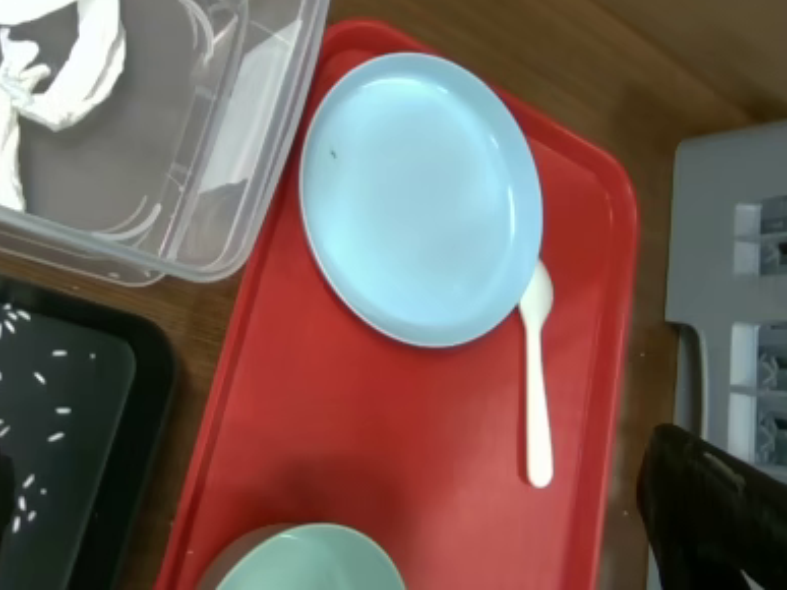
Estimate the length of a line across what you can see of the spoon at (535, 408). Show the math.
Real size ≈ 14.6 cm
Opposite edges: (535, 269), (535, 487)
Apparent size = 487 - 269 = 218 px
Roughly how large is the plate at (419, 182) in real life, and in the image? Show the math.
Real size ≈ 18.6 cm
Opposite edges: (421, 55), (421, 344)
Apparent size = 344 - 55 = 289 px
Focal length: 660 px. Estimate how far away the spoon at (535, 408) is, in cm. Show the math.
Depth = focal length * real size / apparent size = 660 * 14.6 / 218 = 44.2 cm
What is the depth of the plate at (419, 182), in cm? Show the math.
Depth = focal length * real size / apparent size = 660 * 18.6 / 289 = 42.5 cm
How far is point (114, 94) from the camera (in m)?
0.344
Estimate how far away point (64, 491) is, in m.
0.308
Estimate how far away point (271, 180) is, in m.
0.273
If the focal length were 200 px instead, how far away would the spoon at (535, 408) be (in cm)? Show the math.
Depth = focal length * real size / apparent size = 200 * 14.6 / 218 = 13.4 cm
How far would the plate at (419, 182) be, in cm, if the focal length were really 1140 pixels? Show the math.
Depth = focal length * real size / apparent size = 1140 * 18.6 / 289 = 73.4 cm
